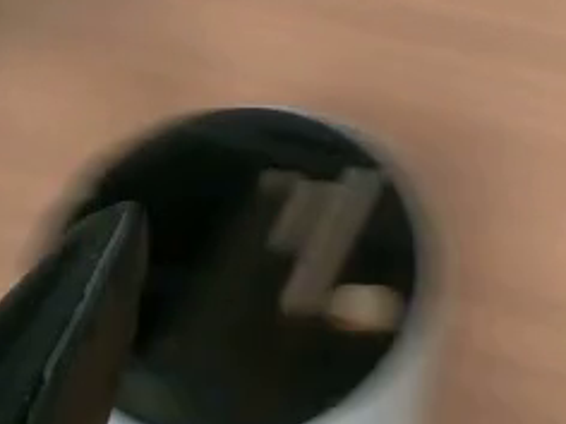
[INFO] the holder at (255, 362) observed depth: 28.1cm
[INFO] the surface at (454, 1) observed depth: 66.6cm
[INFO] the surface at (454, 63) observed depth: 62.7cm
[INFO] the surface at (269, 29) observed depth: 68.8cm
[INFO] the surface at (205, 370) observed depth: 28.1cm
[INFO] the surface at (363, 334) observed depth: 28.3cm
